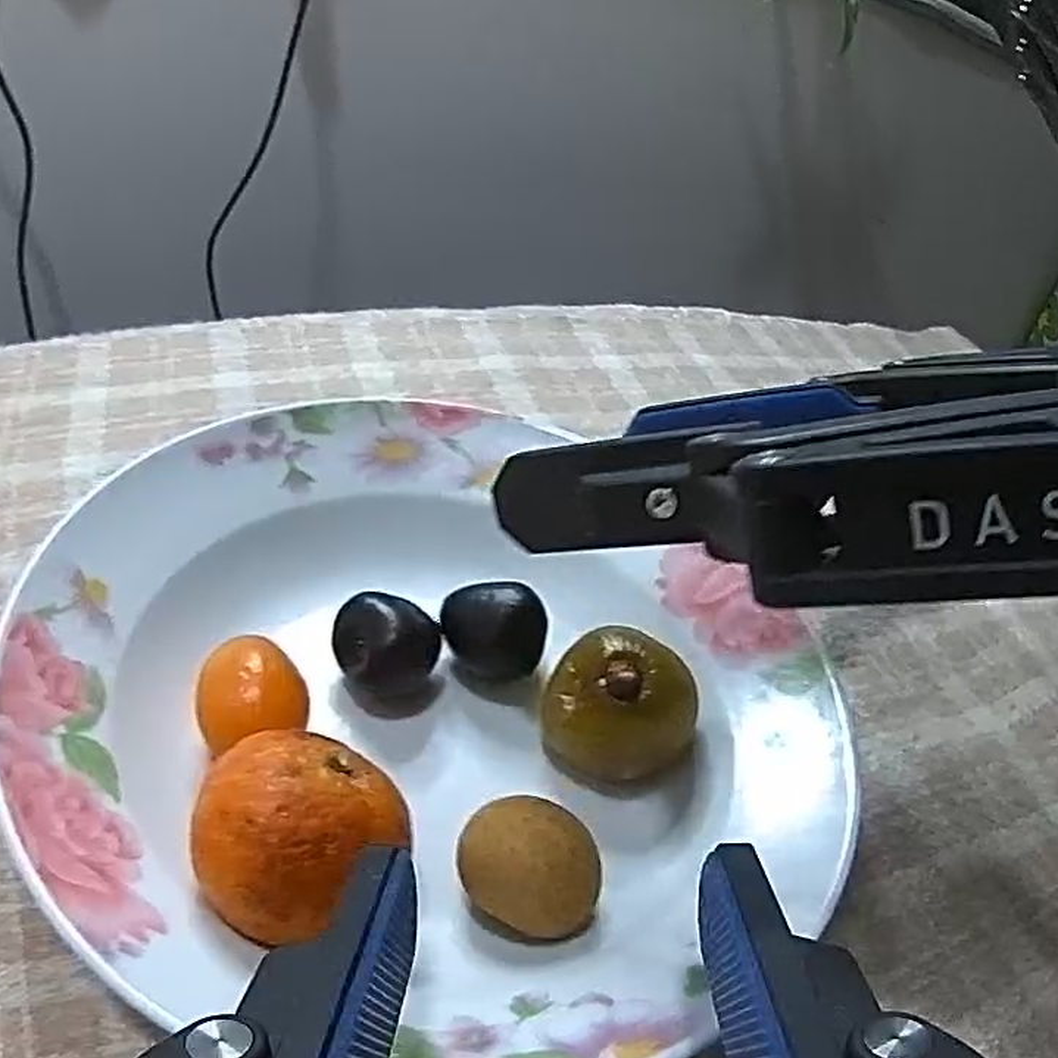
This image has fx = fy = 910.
Input: Starting at the brown fruit @ x=530, y=864 and applying the offset to the big orange @ x=284, y=811 twice, on which side of the big orange @ x=284, y=811 do you land, right or left?
Output: left
Input: Would turning the camera left swing it away from or toward the big orange @ x=284, y=811?
Output: toward
